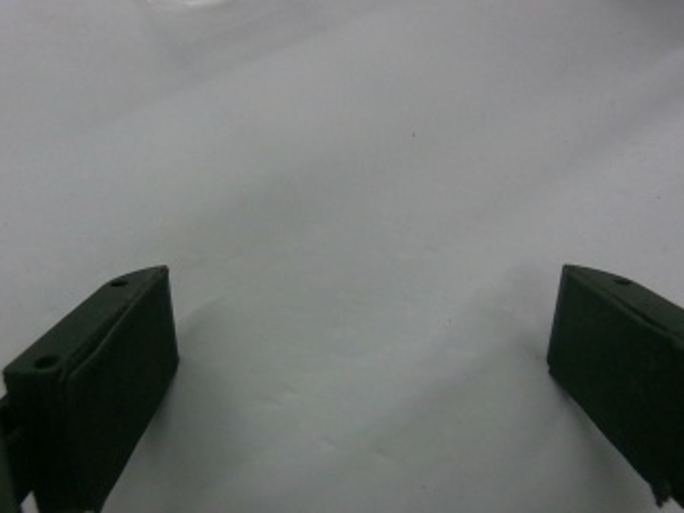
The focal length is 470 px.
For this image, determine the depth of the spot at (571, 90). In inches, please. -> Close to 5.8in.
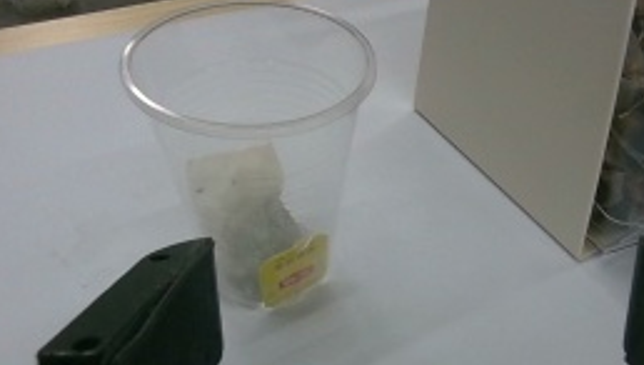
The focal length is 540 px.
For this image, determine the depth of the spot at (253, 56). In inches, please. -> Close to 7.6in.
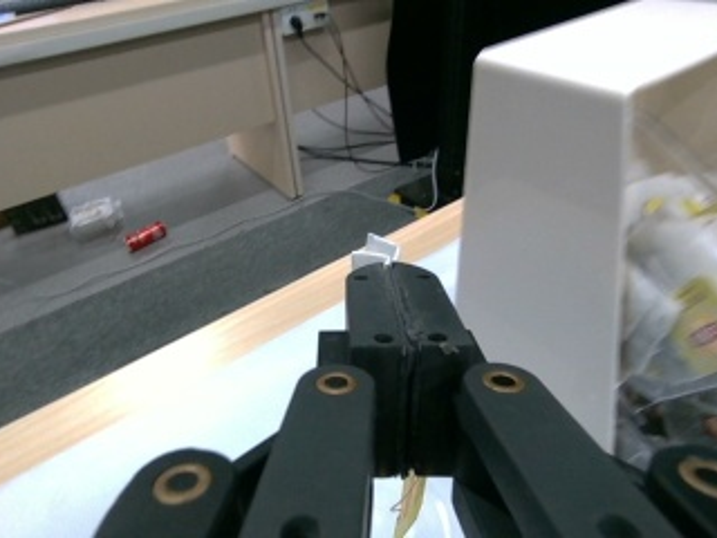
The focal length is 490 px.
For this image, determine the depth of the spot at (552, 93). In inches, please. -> Close to 6.8in.
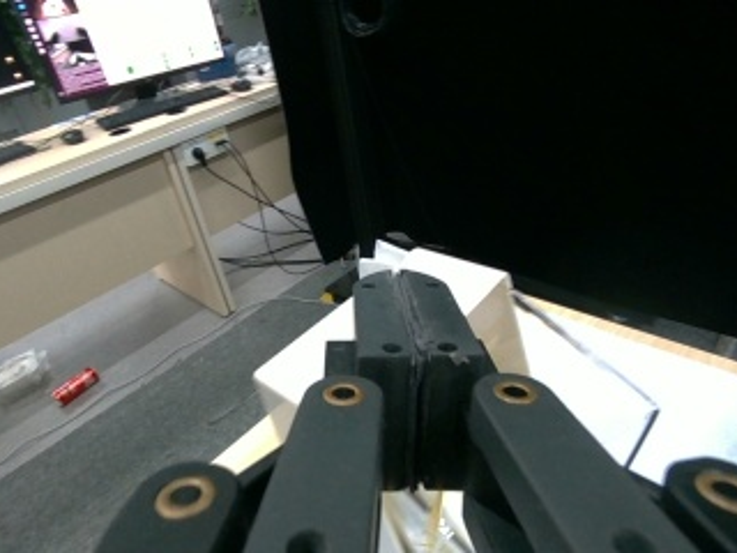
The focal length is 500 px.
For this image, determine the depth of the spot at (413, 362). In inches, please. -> Close to 3.3in.
